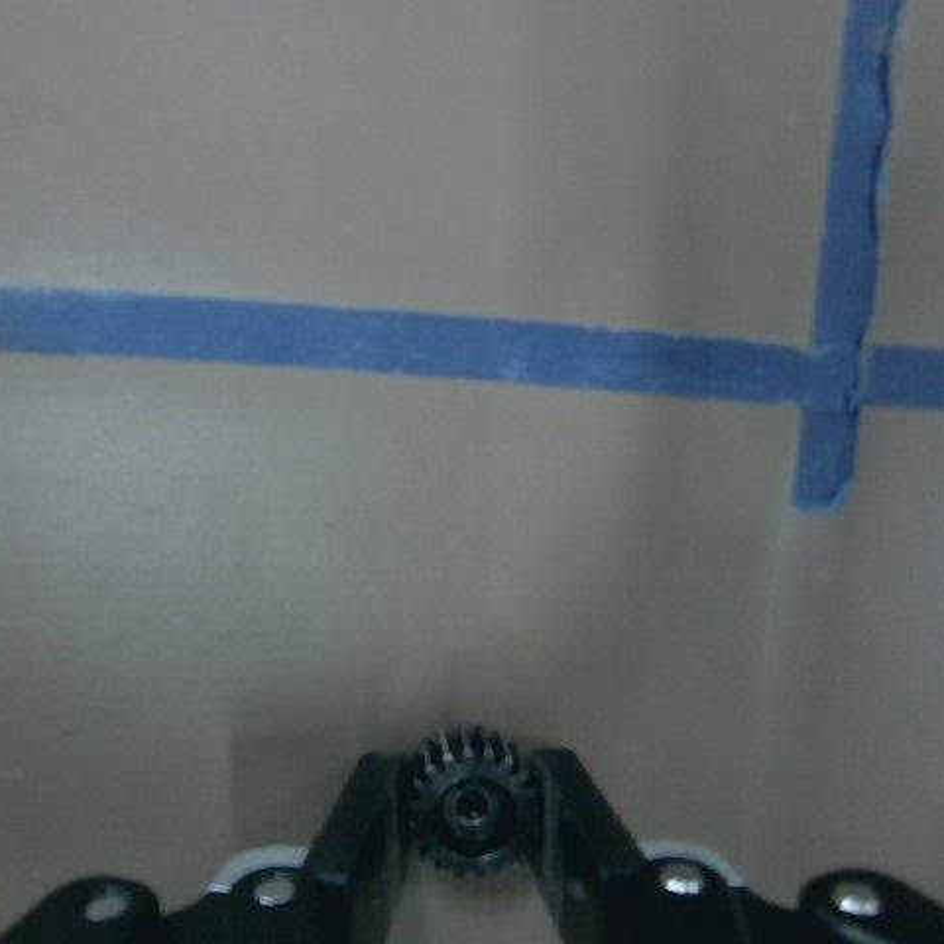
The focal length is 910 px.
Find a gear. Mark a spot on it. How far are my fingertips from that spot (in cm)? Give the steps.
Where the fingertips would meet: pixel (463, 802), depth ≈ 16.0 cm
Gear: pixel (476, 811), depth ≈ 14.2 cm
Ahead = object depth - fingertip depth = 14.2 - 16.0 = -1.8 cm
Right of the fingertips ≈ 0.1 cm
Down from the fingertips ≈ -0.5 cm
Total distance = √(ahead² + right² + down²) = √((-1.8)² + 0.1² + (-0.5)²) = 1.9 cm
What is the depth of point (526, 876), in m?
0.114
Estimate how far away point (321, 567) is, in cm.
14.8
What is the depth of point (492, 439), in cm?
14.7
